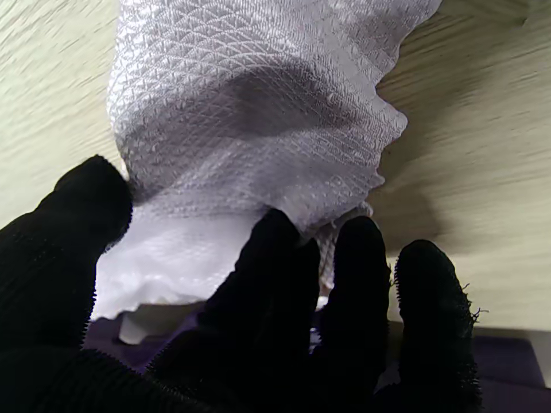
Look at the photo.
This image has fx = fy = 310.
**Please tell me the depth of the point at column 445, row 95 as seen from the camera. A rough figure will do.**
9cm

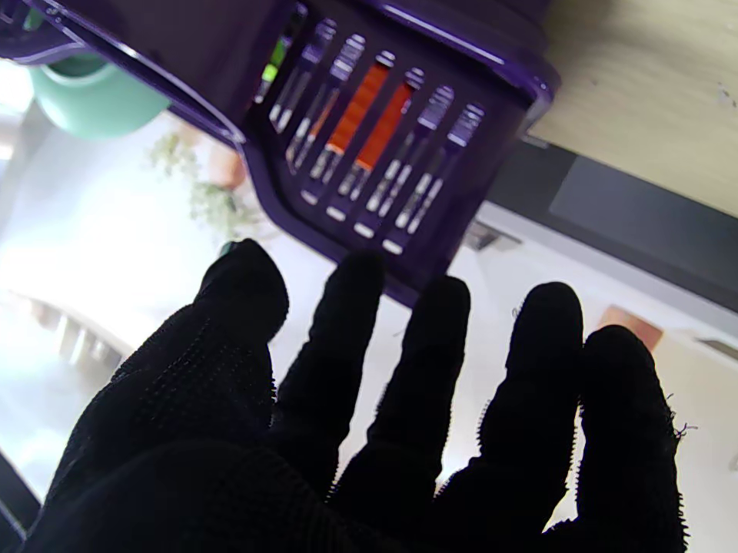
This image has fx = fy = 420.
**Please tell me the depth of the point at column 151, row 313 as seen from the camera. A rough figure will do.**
90cm

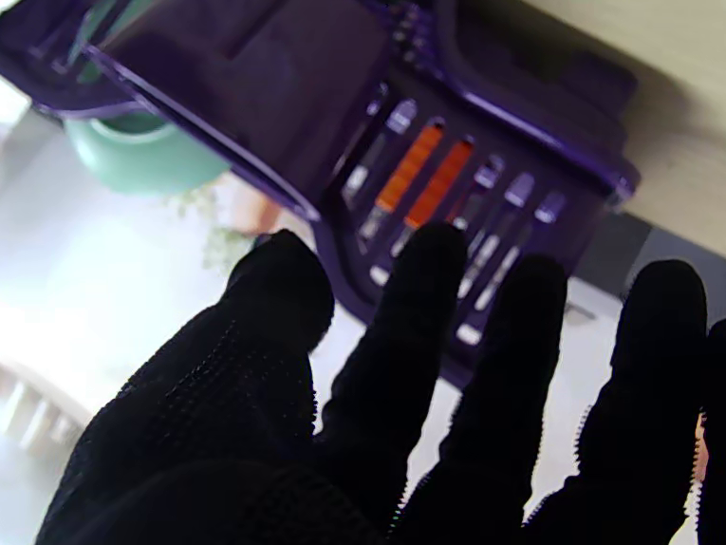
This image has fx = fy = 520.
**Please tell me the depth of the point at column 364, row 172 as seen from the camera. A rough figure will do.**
30cm

